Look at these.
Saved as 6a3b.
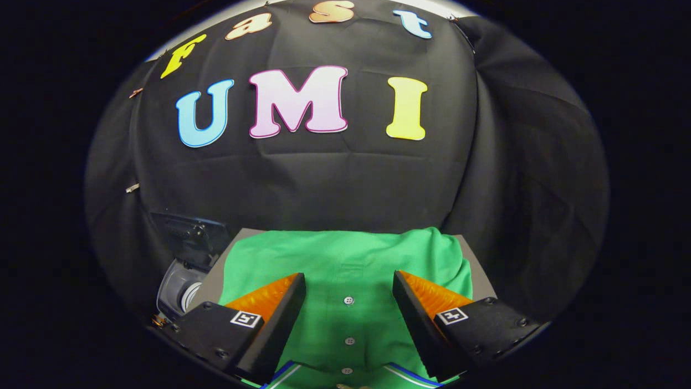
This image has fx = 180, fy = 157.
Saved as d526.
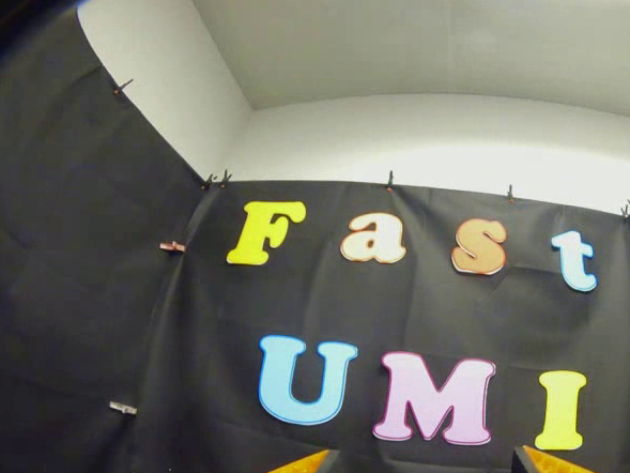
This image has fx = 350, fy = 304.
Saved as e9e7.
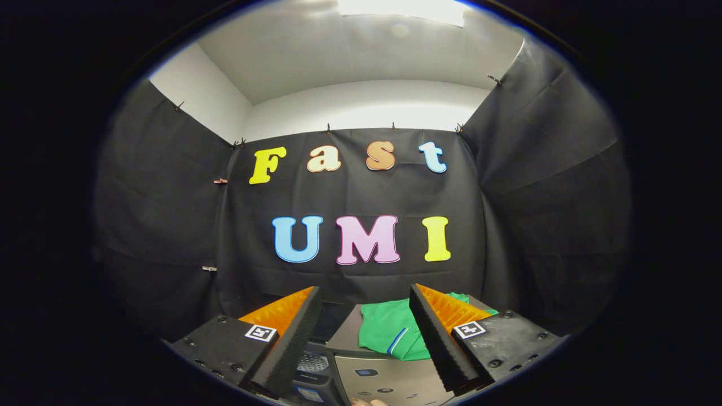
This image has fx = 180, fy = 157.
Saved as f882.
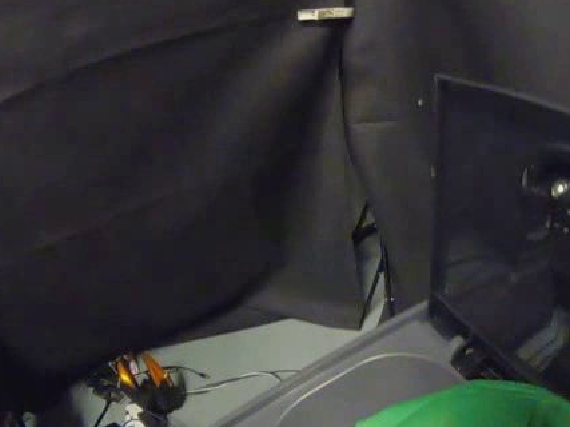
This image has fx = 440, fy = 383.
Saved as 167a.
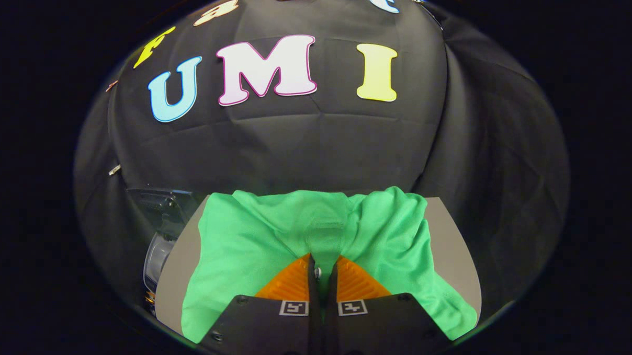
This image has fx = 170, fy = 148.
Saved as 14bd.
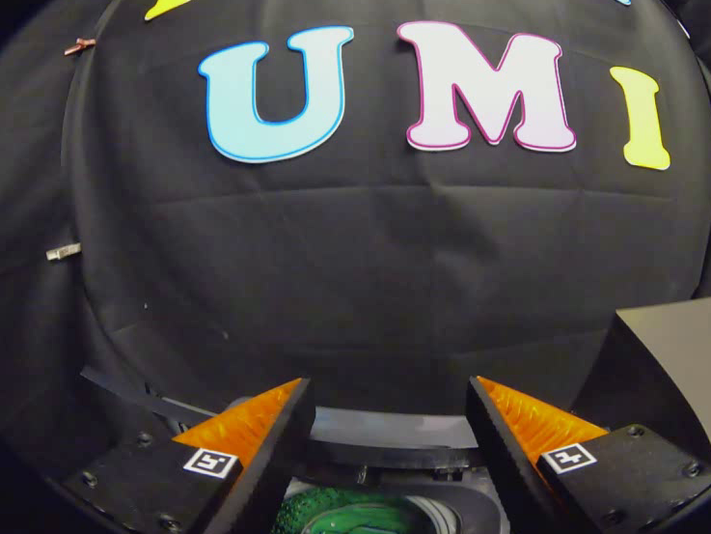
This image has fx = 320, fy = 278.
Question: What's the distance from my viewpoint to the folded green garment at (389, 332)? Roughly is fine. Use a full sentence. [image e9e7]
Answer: The picture puts the folded green garment at (389, 332) at a depth of 324 mm.

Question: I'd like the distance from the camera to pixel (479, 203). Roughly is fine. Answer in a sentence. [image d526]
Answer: The distance from the camera to pixel (479, 203) comes out to 1281 mm.

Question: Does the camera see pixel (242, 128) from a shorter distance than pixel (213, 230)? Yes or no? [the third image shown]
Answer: No

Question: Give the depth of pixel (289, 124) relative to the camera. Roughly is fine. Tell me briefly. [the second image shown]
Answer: Pixel (289, 124) sits 2513 mm from the camera.

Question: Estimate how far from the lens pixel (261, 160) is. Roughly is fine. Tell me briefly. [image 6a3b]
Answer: From the lens, pixel (261, 160) is about 630 mm away.

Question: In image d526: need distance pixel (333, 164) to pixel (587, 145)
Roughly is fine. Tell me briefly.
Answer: The distance of pixel (333, 164) from pixel (587, 145) is about 1559 mm.

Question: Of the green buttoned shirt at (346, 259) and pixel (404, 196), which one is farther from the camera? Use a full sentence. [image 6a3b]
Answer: Checking pixel (404, 196) against the green buttoned shirt at (346, 259), the farther from the camera turns out to be pixel (404, 196).

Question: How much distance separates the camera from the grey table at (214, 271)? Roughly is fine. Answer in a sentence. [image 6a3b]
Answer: The distance from the camera to the grey table at (214, 271) comes out to 187 mm.

